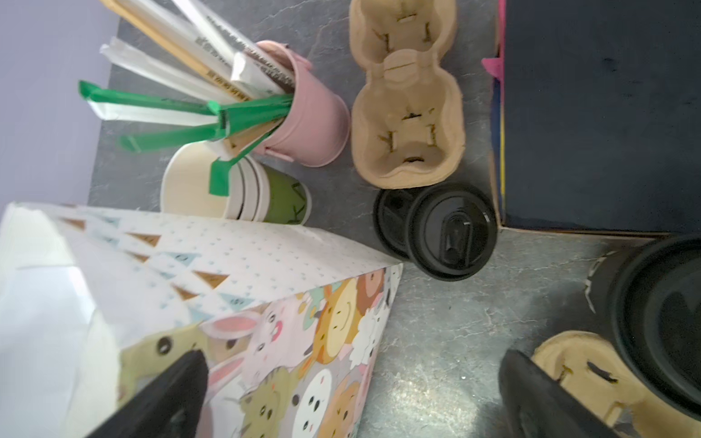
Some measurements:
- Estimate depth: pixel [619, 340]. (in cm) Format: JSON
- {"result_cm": 17.0}
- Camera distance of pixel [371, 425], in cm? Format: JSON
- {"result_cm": 33.9}
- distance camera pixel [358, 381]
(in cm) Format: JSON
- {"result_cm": 28.1}
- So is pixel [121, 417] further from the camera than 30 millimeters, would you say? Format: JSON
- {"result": true}
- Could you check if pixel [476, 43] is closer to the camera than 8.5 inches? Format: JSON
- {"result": false}
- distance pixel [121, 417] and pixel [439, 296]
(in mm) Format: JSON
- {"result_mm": 285}
